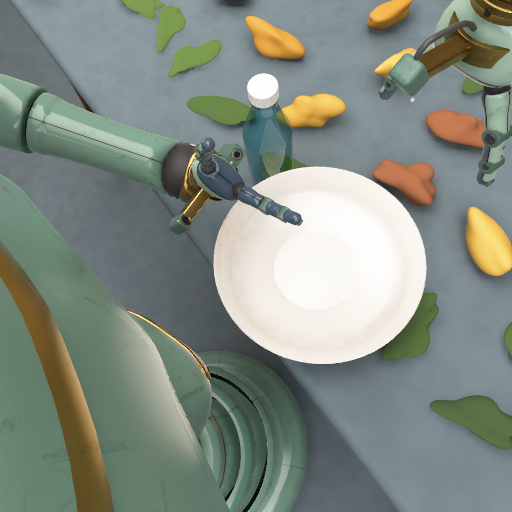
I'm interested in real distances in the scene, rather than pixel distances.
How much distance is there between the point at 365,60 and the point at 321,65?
7.7cm

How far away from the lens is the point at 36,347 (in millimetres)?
87

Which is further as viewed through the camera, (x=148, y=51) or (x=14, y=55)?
(x=14, y=55)

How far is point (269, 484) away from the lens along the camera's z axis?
0.71 m

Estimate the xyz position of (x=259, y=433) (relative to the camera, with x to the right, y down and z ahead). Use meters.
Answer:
(0.006, 0.306, 0.706)

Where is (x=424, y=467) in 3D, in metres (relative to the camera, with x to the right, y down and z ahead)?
(0.192, 0.241, 0.466)

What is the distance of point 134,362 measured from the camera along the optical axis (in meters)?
0.12

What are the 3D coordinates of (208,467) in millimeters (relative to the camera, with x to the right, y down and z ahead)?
(-16, 70, 136)

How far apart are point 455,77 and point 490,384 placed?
0.50m

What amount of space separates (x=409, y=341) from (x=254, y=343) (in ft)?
2.66

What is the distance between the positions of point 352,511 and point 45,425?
125.1cm

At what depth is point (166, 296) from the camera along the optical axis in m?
1.35

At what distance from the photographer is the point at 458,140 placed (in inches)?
24.29

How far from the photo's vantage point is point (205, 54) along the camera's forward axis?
2.357 feet

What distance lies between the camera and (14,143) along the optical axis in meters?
0.43

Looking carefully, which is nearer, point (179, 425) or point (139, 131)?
point (179, 425)

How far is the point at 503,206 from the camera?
592mm

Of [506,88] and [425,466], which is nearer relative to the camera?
[506,88]

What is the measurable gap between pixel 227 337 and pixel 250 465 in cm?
70.2

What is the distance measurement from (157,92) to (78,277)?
2.102ft

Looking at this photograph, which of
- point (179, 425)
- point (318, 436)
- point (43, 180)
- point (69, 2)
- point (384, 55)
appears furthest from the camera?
point (43, 180)

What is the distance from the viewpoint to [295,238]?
57.1cm

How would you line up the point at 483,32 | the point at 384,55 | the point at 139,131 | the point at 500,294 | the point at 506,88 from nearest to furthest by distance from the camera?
the point at 483,32 < the point at 506,88 < the point at 139,131 < the point at 500,294 < the point at 384,55
